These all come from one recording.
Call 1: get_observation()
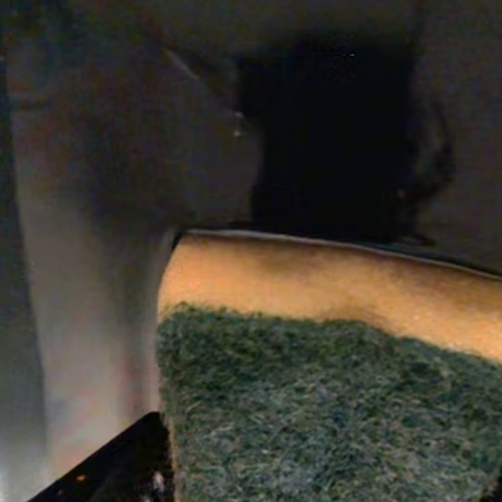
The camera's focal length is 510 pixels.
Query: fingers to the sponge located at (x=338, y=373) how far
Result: 3.4 cm
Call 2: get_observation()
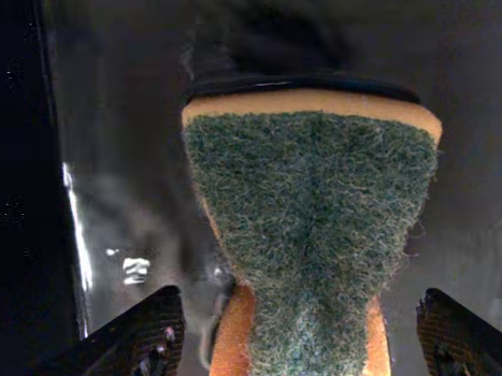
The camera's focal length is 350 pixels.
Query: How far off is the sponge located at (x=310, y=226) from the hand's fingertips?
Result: 2.5 cm
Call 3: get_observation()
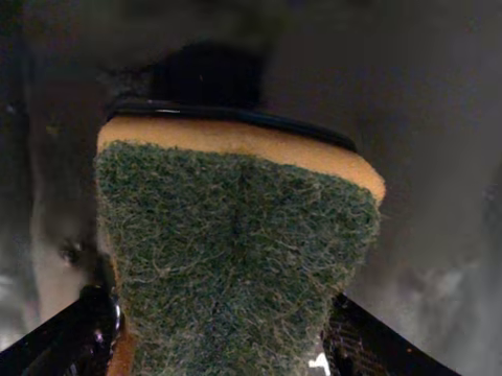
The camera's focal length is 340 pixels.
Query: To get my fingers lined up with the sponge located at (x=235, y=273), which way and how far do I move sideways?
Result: 0.5 cm right
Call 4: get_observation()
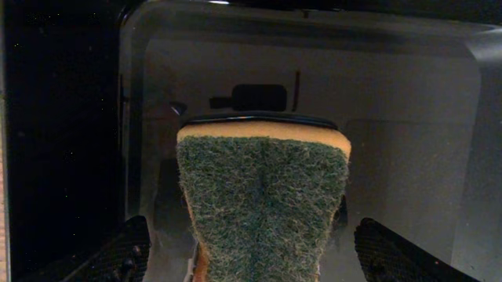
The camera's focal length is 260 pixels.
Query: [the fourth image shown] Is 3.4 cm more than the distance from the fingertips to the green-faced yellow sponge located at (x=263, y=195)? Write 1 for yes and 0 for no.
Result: 1
